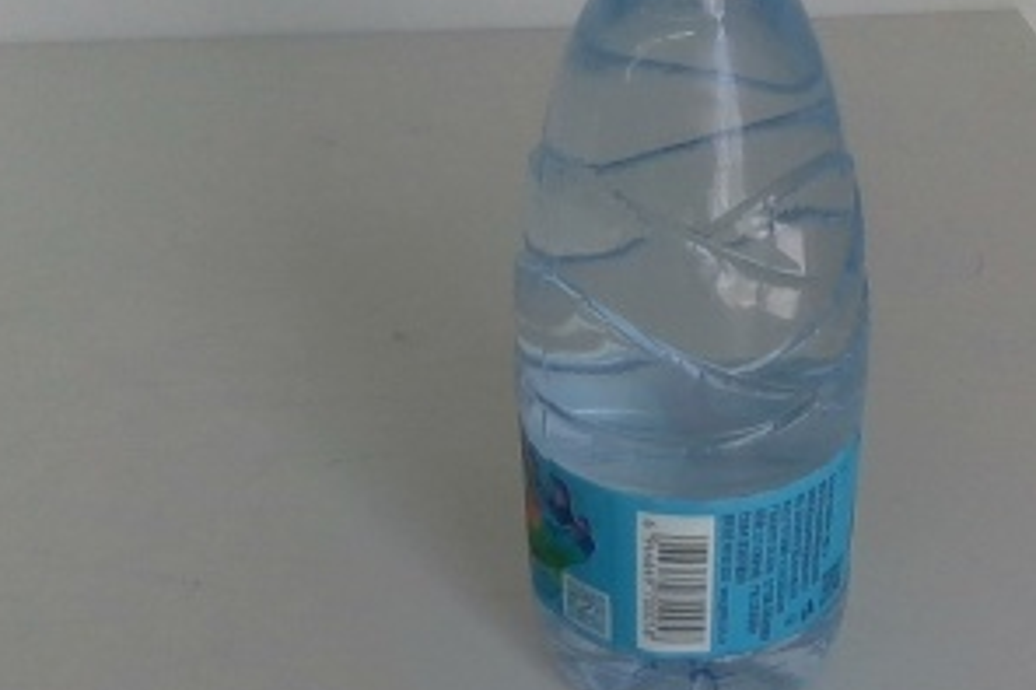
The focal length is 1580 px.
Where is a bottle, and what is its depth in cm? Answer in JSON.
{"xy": [687, 271], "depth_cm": 25.8}
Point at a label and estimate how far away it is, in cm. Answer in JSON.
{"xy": [680, 579], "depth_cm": 28.7}
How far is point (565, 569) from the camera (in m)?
0.299
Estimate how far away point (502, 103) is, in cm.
56.6
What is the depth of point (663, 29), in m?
0.242
